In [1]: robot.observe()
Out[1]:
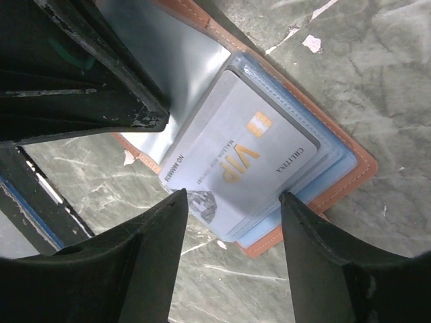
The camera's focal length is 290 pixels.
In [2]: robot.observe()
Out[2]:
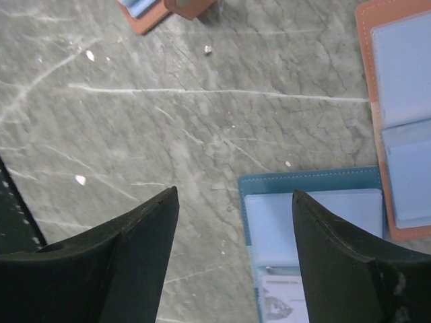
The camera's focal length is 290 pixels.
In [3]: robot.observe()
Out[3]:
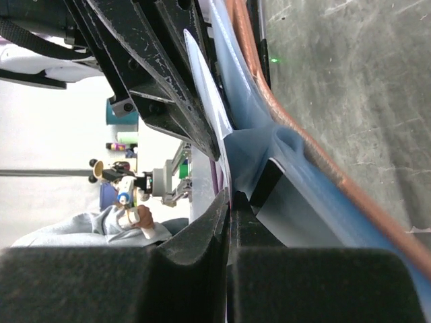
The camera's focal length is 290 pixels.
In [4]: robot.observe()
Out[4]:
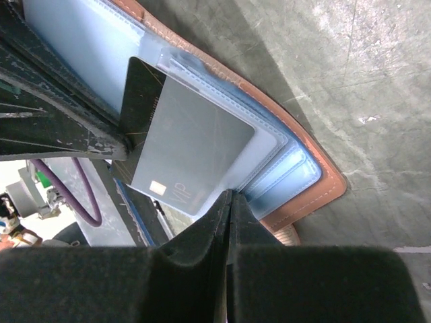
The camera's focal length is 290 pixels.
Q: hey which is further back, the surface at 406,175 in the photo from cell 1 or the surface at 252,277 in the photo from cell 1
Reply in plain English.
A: The surface at 252,277 in the photo from cell 1 is further.
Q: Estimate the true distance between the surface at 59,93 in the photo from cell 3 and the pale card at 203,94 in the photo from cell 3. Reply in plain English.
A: ~117.6 inches
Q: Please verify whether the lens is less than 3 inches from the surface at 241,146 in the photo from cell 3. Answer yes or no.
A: no
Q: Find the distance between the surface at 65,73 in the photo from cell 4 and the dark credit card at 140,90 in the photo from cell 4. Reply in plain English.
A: About 1.5 inches.
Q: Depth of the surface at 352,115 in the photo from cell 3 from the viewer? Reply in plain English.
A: Estimated at 8.7 inches.
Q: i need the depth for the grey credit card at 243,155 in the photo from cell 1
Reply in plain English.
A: Maybe 5.6 inches.
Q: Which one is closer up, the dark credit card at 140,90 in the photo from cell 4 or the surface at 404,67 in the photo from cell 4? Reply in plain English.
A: the surface at 404,67 in the photo from cell 4
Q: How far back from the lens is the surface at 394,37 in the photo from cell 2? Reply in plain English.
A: Close to 6.0 inches.
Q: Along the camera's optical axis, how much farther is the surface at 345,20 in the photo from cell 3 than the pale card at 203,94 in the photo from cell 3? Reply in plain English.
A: About 3.7 inches further away.
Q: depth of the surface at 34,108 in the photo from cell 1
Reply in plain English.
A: Depth: 5.0 inches.
